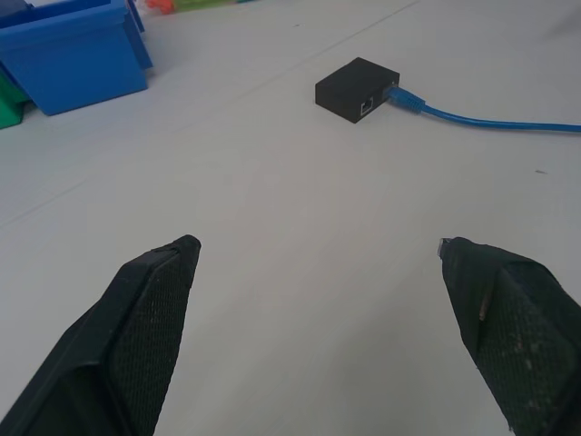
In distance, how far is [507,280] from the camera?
7.0cm

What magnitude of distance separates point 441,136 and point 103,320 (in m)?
0.254

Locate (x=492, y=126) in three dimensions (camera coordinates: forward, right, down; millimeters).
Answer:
(255, 145, -67)

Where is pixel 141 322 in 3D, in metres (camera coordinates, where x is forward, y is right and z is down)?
(0.066, -0.027, 0.019)

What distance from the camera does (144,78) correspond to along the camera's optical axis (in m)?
0.346

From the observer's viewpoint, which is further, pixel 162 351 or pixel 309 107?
pixel 309 107

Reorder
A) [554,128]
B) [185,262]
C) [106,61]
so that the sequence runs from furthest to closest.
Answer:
[106,61], [554,128], [185,262]

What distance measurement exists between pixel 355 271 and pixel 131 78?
294 mm

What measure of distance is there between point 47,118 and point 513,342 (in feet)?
1.339

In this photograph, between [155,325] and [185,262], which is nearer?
[155,325]

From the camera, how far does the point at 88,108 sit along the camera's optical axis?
0.345 metres

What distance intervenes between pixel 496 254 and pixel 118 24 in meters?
0.348

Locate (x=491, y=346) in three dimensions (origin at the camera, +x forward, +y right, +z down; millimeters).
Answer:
(75, 43, 27)

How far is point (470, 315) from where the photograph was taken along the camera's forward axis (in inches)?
3.29

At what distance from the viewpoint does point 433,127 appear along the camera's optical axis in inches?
10.46

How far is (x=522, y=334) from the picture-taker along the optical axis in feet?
0.214

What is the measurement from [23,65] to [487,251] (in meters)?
0.384

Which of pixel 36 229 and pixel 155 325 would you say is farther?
pixel 36 229

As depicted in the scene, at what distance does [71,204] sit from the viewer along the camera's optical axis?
25.9 centimetres

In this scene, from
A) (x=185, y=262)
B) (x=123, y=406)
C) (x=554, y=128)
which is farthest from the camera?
(x=554, y=128)

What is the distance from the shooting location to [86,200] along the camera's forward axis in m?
0.260

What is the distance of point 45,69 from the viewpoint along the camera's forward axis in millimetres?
313

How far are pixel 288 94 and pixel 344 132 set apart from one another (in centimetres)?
7.2
